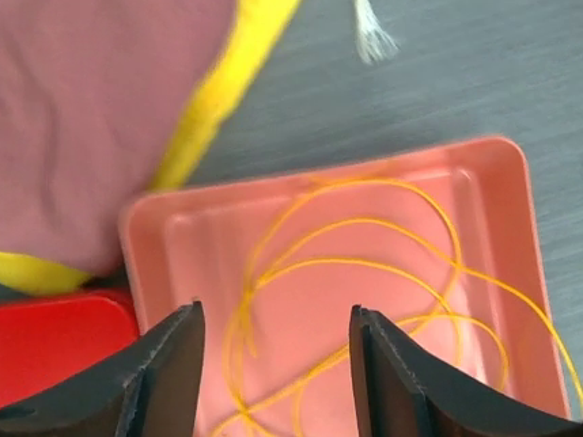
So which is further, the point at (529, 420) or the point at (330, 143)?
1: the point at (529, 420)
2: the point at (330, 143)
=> 2: the point at (330, 143)
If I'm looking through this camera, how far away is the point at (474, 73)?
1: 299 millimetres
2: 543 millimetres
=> 1: 299 millimetres
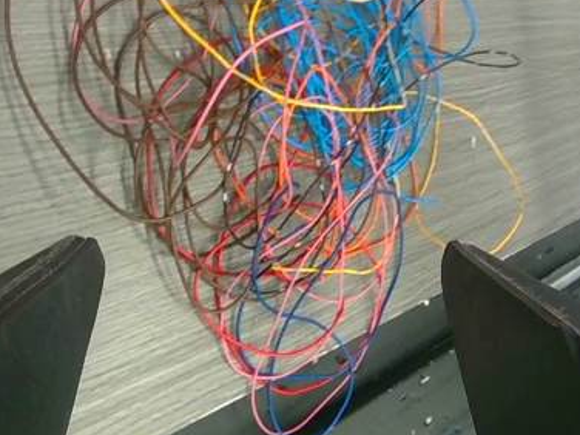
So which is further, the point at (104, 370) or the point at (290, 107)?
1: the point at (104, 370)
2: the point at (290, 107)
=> 2: the point at (290, 107)
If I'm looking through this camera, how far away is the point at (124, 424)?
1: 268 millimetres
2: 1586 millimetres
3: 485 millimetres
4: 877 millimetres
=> 1: 268 millimetres
